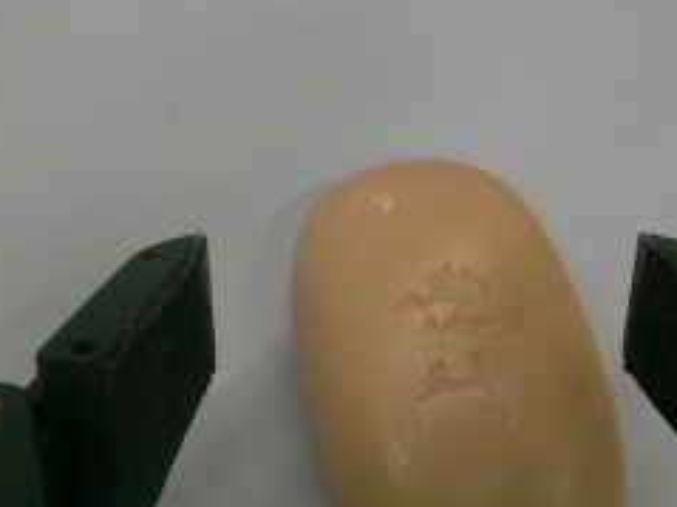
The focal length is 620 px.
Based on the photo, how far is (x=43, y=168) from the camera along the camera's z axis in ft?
0.503

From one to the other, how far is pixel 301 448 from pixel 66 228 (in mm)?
76

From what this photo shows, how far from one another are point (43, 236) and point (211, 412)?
5.9 centimetres

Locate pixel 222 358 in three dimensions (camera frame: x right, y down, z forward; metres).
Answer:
(-0.025, 0.023, 0.134)

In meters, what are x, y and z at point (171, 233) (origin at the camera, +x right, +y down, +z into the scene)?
(-0.039, -0.005, 0.146)

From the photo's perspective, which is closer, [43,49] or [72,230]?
[72,230]

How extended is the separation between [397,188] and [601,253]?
0.183 ft

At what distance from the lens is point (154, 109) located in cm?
16.1

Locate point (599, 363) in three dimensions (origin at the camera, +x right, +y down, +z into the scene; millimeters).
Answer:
(47, 20, 110)

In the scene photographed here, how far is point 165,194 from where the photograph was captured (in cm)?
15.0

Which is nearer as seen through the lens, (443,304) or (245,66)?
(443,304)

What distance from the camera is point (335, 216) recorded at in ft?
0.410

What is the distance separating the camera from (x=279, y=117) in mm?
160

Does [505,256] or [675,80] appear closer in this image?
[505,256]

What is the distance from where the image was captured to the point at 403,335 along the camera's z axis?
0.358 feet

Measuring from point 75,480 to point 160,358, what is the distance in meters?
0.016

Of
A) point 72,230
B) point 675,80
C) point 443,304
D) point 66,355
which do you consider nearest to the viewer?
point 66,355

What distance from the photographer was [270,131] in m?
0.158

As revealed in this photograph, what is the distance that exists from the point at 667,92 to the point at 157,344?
15.3cm

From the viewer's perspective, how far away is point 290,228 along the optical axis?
0.482ft

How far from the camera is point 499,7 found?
17.7 centimetres

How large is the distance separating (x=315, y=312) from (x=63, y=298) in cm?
6.2

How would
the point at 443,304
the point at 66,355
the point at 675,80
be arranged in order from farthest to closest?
the point at 675,80
the point at 443,304
the point at 66,355
